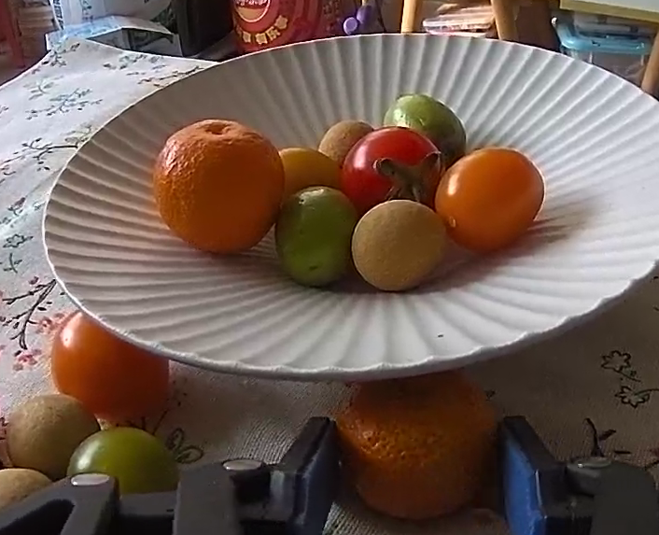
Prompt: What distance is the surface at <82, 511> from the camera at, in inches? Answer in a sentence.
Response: The distance from the camera to the surface at <82, 511> is 3.2 in.

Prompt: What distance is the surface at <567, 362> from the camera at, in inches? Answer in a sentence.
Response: The distance from the camera to the surface at <567, 362> is 7.3 in.

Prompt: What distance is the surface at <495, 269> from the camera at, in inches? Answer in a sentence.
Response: The distance from the camera to the surface at <495, 269> is 7.8 in.

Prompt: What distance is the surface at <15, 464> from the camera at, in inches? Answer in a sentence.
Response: The distance from the camera to the surface at <15, 464> is 6.4 in.

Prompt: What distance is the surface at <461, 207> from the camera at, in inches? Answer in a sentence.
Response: The distance from the camera to the surface at <461, 207> is 7.9 in.

